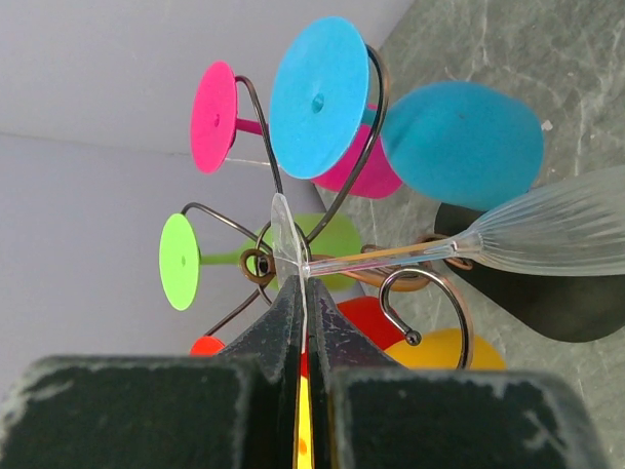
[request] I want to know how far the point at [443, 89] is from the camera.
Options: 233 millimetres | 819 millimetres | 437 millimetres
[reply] 233 millimetres
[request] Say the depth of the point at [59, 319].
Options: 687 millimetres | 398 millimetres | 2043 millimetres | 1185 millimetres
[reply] 398 millimetres
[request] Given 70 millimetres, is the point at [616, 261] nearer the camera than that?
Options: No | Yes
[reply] No
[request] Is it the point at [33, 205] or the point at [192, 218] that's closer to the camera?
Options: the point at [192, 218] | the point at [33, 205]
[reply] the point at [33, 205]
